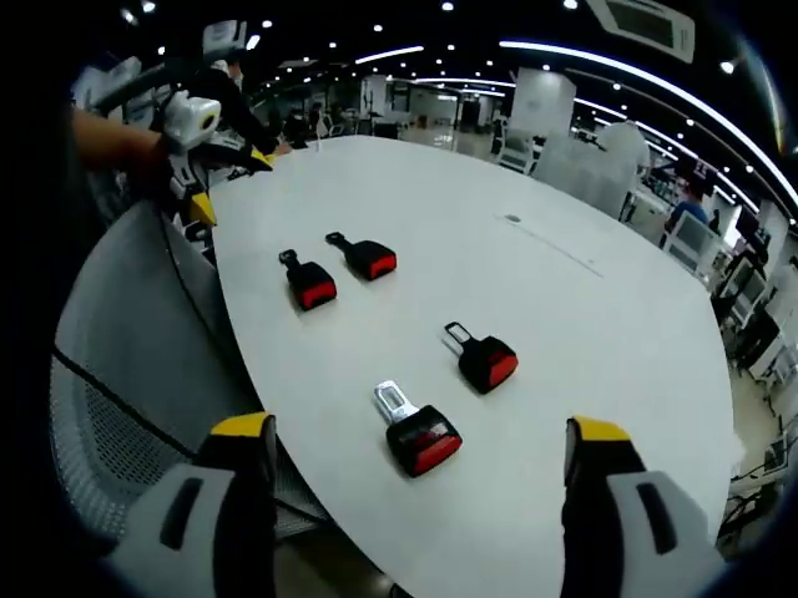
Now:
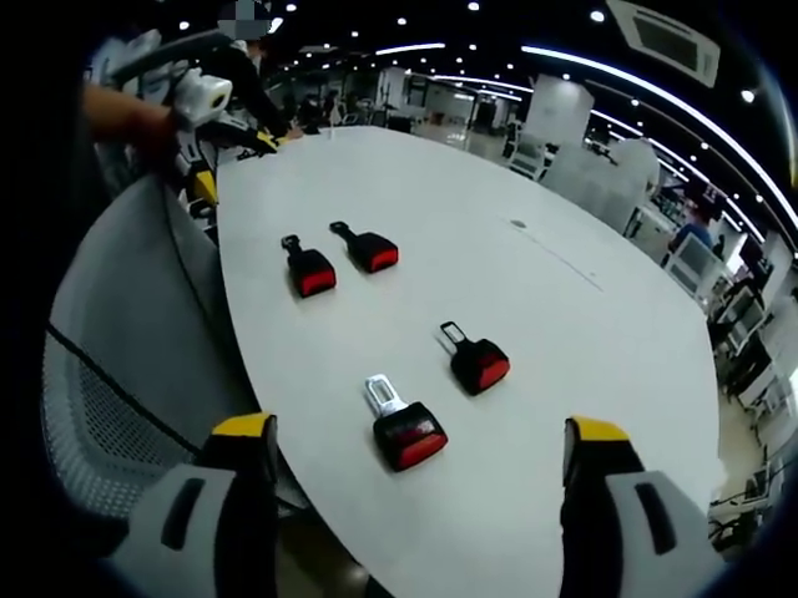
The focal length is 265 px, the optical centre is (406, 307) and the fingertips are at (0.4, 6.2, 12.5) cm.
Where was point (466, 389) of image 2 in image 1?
[476, 388]
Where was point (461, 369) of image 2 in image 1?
[469, 368]
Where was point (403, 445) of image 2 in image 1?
[418, 449]
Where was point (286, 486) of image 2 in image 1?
[303, 500]
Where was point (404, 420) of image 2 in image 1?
[416, 425]
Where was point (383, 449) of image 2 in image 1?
[398, 455]
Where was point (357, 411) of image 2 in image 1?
[368, 419]
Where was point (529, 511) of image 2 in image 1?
[543, 507]
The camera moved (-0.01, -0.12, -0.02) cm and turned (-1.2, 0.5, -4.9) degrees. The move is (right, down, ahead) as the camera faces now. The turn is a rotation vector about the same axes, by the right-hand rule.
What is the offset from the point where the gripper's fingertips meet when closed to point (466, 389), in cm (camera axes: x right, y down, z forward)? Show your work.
In image 1: (476, 388)
Lens distortion: small
With the camera's turn undone = (476, 388) rotated by (1.2, -0.5, 4.9) degrees = (466, 387)
Parallax in y = 387 − 389 = -2 px, too small to triangulate
Depth ≈ 25.7 cm
Right of the camera ≈ 6.2 cm
Down from the camera ≈ 8.4 cm
From the fingertips = (right, down, depth) − fingertips = (6.2, 8.4, 25.7) − (0.4, 6.2, 12.5) = (5.8, 2.2, 13.2) cm
Would the fingertips close on that exact spot? no
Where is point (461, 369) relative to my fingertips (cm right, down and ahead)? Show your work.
In image 1: (469, 368)
Lens distortion: small
With the camera's turn undone = (469, 368) rotated by (1.2, -0.5, 4.9) degrees = (461, 367)
Parallax in y = 367 − 369 = -2 px, too small to triangulate
Depth ≈ 25.5 cm
Right of the camera ≈ 5.5 cm
Down from the camera ≈ 6.2 cm
From the fingertips = (right, down, depth) − fingertips = (5.5, 6.2, 25.5) − (0.4, 6.2, 12.5) = (5.1, 0.0, 13.0) cm
Would the fingertips close on that exact spot? no
